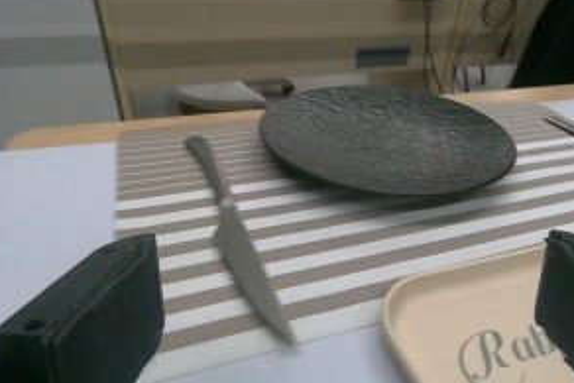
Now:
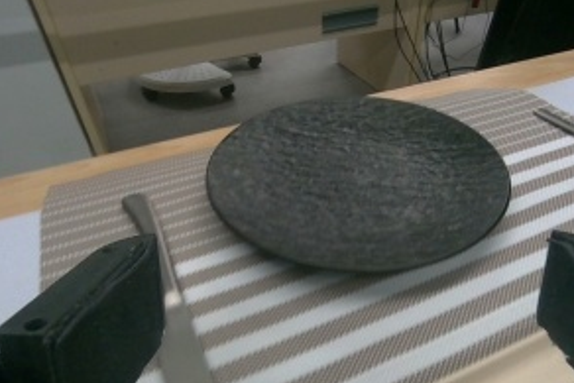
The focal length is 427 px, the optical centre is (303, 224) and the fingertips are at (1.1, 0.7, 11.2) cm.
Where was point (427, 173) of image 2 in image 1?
[445, 145]
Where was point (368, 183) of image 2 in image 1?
[394, 147]
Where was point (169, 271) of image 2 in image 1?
[224, 188]
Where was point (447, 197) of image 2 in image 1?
[460, 160]
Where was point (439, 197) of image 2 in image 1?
[454, 160]
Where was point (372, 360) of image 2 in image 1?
[389, 260]
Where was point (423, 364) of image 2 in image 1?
[431, 266]
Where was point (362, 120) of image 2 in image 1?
[392, 105]
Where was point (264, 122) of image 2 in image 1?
[309, 98]
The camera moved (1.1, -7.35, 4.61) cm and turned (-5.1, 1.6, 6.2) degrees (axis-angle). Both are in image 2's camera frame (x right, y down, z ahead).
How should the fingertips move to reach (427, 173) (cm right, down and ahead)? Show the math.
In image 1: (445, 145)
Lens distortion: small
Corrected for the turn = (445, 145) rotated by (5.1, -1.6, -6.2) degrees = (423, 91)
Shift in y = 91 − 173 = -82 px
Pixels from centre = 91 − 224 = -133 px
Depth = (focal length × move down − pixels from centre × move ahead) ÷ shift = (427 × (-7.35) − (-133) × 4.61) ÷ (-82) = (-3138.45 − (-613.13)) ÷ (-82) = -2525.32 ÷ (-82) = 30.8 cm
Right of the camera = (x − centre x) × depth ÷ focal length = (427 − 303) × 30.8 ÷ 427 = 8.9 cm
Down from the camera = (y − centre y) × depth ÷ focal length = (173 − 224) × 30.8 ÷ 427 = -3.7 cm
Offset = (right, down, depth) − fingertips = (8.9, -3.7, 30.8) − (1.1, 0.7, 11.2) = (7.8, -4.4, 19.6) cm
If I closed now, would that point be between the fingertips? no
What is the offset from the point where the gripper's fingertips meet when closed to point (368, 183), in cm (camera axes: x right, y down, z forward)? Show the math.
In image 1: (394, 147)
Lens distortion: small
Corrected for the turn = (394, 147) rotated by (5.1, -1.6, -6.2) degrees = (372, 99)
Shift in y = 99 − 183 = -84 px
Pixels from centre = 99 − 224 = -125 px
Depth = (focal length × move down − pixels from centre × move ahead) ÷ shift = (427 × (-7.35) − (-125) × 4.61) ÷ (-84) = (-3138.45 − (-576.25)) ÷ (-84) = -2562.2 ÷ (-84) = 30.5 cm
Right of the camera = (x − centre x) × depth ÷ focal length = (368 − 303) × 30.5 ÷ 427 = 4.6 cm
Down from the camera = (y − centre y) × depth ÷ focal length = (183 − 224) × 30.5 ÷ 427 = -2.9 cm
Offset = (right, down, depth) − fingertips = (4.6, -2.9, 30.5) − (1.1, 0.7, 11.2) = (3.5, -3.6, 19.3) cm
If I closed now, would that point be between the fingertips? no
